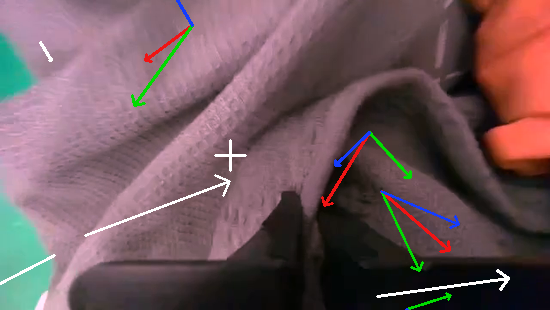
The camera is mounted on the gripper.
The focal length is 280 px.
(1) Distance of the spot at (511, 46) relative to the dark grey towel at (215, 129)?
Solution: around 4.4 inches
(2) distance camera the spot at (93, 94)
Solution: around 4.3 inches
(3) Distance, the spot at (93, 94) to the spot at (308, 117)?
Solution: around 3.4 inches
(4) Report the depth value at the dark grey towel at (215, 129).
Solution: around 3.9 inches
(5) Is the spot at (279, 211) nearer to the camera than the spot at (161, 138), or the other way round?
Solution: the spot at (279, 211)
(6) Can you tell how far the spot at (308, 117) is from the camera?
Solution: around 4.0 inches
